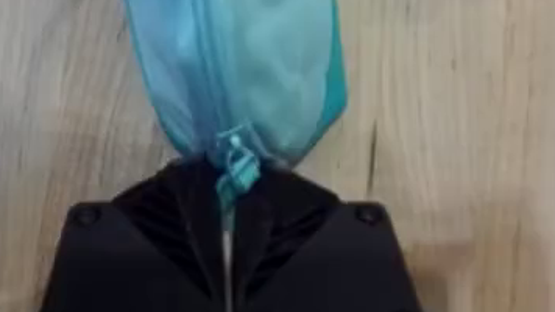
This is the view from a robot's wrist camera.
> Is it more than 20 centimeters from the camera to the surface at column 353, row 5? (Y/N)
Y
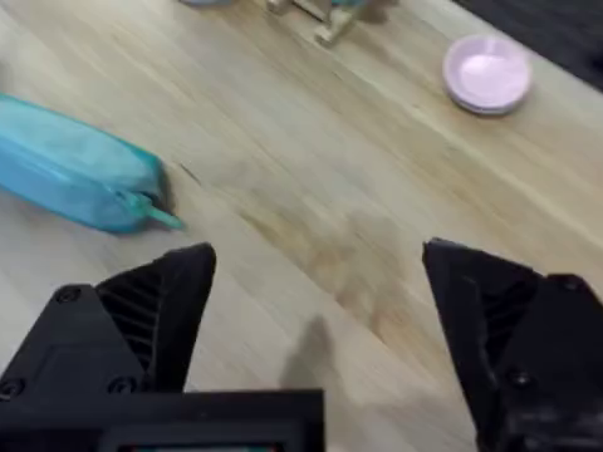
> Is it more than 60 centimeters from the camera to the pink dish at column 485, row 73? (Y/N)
N
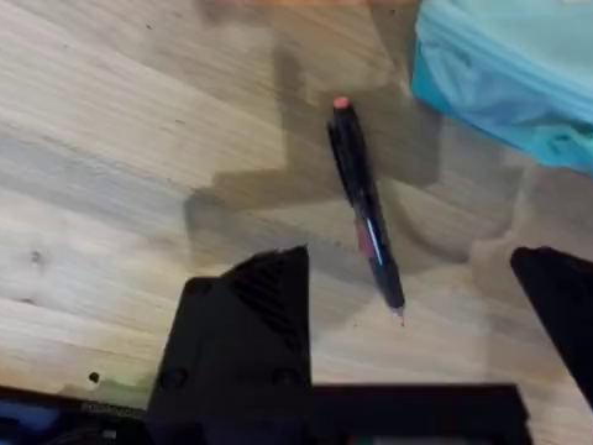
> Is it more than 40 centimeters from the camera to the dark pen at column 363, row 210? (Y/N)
N
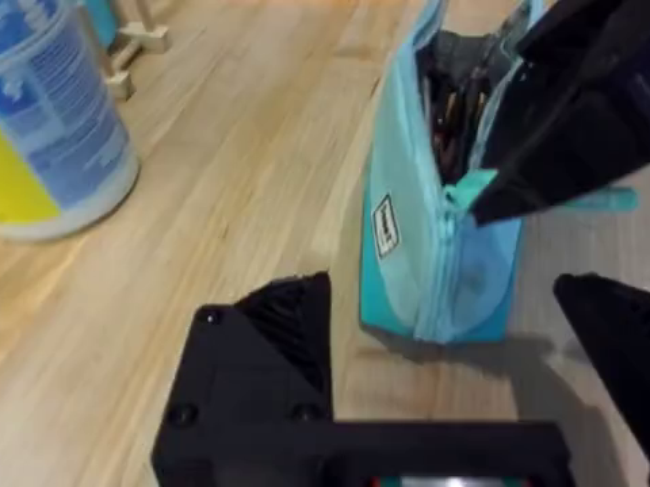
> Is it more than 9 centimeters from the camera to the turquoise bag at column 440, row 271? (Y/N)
Y
